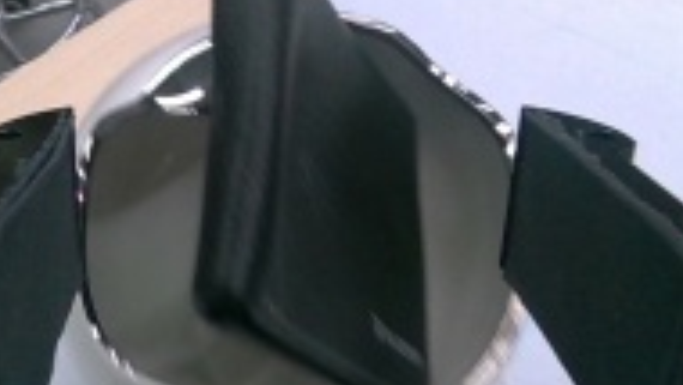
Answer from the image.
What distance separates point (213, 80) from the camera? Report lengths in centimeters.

16.8 cm.

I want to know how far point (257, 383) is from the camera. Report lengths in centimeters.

17.9 cm.

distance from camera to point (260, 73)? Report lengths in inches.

6.5 in.

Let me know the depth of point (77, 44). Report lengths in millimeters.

408 mm.

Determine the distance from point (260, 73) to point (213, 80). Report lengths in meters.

0.011 m.

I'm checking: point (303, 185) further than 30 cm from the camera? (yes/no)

No.

